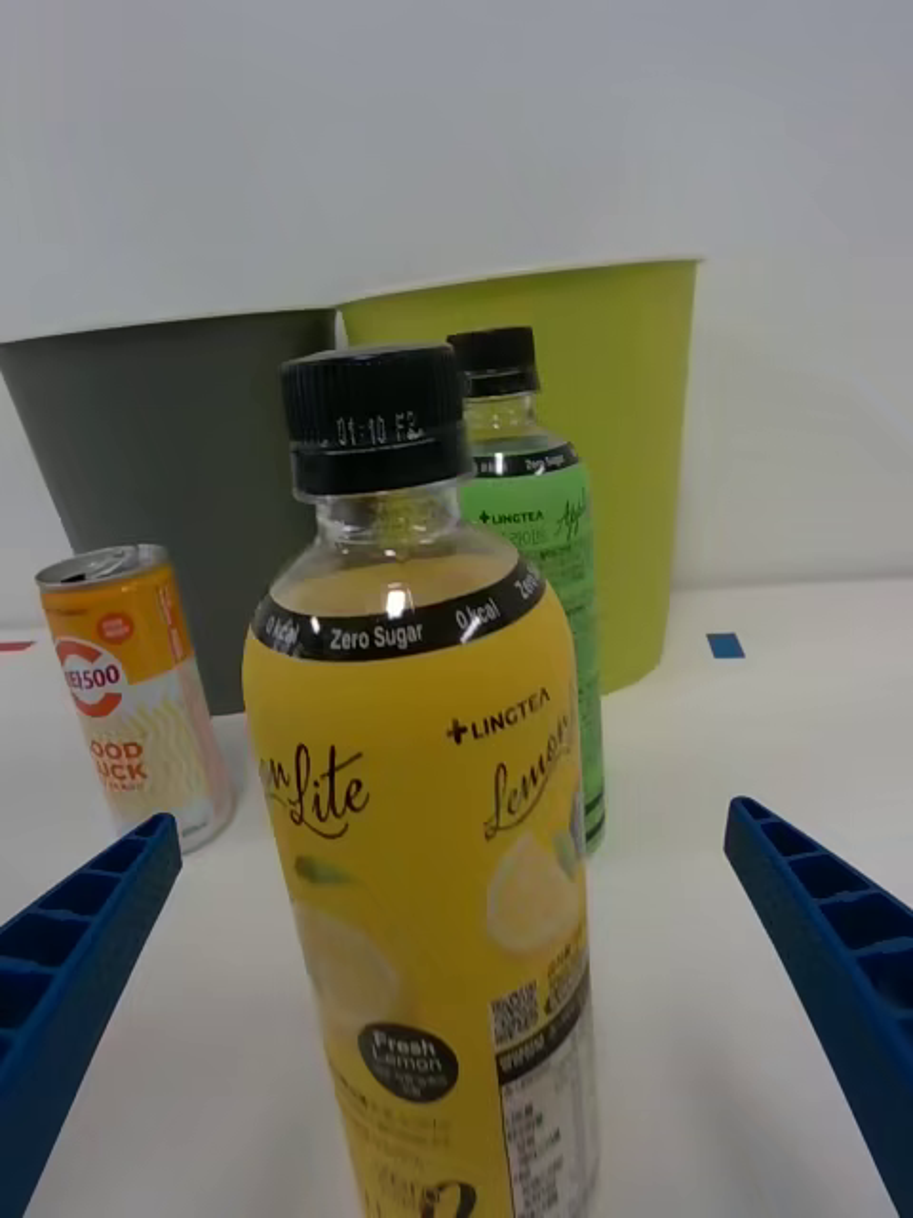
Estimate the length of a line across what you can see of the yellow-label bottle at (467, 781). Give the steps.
Actual size ≈ 5.9 cm
Endpoints: (265, 792), (580, 775)
Size in the image = √((580 − 265)² + (792 − 775)²) = 315 px
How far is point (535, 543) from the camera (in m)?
0.249
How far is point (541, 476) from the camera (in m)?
0.246
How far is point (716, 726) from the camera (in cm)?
39.0
